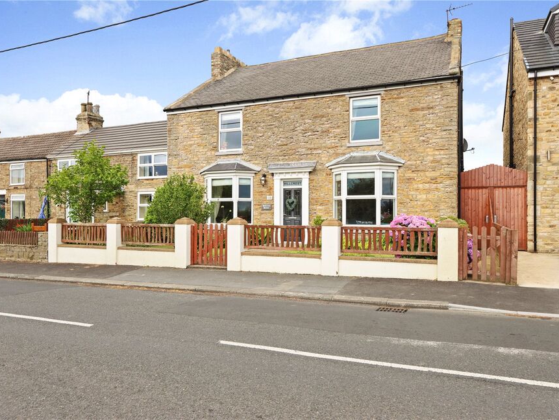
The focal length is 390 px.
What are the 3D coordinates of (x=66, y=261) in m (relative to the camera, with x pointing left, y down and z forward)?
(7.47, 1.79, 13.85)

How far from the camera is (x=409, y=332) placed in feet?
18.5

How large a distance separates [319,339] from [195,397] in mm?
2175

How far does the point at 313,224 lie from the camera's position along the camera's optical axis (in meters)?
16.0

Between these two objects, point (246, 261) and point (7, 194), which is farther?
point (7, 194)

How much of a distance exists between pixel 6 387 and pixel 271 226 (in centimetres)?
774

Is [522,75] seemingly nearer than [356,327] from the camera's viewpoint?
No

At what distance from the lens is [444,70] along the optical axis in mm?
14642

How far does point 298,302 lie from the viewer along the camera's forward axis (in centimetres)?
783

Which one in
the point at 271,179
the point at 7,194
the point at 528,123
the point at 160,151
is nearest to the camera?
the point at 528,123

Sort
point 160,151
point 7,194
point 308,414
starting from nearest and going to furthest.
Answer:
1. point 308,414
2. point 160,151
3. point 7,194

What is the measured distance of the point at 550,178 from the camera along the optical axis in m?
13.3

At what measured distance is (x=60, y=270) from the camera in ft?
40.6

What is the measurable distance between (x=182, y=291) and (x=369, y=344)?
5.37m

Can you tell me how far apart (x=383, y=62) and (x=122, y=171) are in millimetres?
15732

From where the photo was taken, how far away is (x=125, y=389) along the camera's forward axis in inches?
150

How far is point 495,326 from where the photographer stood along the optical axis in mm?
5948

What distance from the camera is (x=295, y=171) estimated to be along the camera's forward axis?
647 inches

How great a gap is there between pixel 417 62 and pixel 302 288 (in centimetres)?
1214

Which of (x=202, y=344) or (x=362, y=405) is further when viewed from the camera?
(x=202, y=344)

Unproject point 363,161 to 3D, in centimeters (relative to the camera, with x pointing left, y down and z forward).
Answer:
(-326, -187, 1490)

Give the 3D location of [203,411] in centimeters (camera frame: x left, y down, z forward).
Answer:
(65, 171, 334)

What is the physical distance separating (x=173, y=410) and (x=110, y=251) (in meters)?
10.7
